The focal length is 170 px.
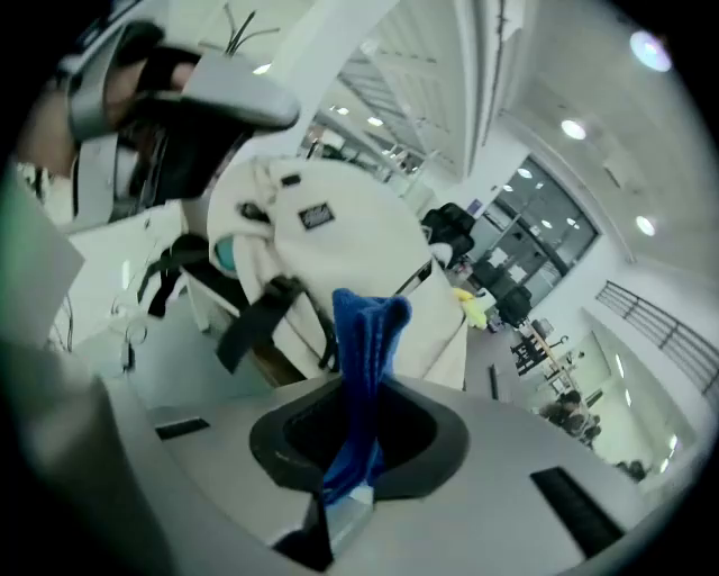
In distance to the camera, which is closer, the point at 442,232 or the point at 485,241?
the point at 442,232

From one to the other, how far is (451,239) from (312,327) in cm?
143.7

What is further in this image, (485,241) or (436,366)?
(485,241)

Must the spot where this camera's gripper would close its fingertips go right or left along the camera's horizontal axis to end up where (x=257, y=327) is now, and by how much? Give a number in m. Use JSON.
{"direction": "left", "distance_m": 0.082}

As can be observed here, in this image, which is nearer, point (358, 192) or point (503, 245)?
point (358, 192)

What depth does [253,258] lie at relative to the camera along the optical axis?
16.8 centimetres

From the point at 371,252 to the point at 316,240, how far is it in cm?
7.3

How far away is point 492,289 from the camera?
4782mm

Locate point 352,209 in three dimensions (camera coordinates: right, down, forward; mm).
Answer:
(-16, -110, 224)

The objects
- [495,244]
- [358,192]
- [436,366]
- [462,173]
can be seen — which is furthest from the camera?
[495,244]

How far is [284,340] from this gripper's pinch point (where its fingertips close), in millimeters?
78

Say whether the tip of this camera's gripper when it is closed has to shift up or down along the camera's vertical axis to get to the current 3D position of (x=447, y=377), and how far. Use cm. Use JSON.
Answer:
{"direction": "down", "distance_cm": 6.1}

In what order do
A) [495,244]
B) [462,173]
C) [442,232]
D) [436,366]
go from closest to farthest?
[436,366]
[442,232]
[462,173]
[495,244]

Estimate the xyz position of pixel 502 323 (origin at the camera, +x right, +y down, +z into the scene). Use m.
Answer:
(2.946, 0.740, 2.971)

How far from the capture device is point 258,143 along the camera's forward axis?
0.510 meters

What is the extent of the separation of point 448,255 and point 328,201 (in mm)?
1060

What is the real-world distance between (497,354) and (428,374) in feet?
1.455

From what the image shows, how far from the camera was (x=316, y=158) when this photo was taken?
0.927m

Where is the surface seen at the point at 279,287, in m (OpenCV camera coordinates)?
(-0.080, -0.001, 0.150)

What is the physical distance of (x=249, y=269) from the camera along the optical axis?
0.162m

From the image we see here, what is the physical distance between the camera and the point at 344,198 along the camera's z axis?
0.221 metres

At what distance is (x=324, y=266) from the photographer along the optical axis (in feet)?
0.618

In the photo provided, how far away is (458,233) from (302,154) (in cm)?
130.1

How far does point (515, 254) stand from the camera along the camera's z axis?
416.9 centimetres

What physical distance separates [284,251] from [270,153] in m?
0.768

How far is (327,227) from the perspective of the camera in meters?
0.203

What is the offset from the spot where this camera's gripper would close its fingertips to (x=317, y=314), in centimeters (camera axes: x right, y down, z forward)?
(-4.1, -2.6, 6.3)
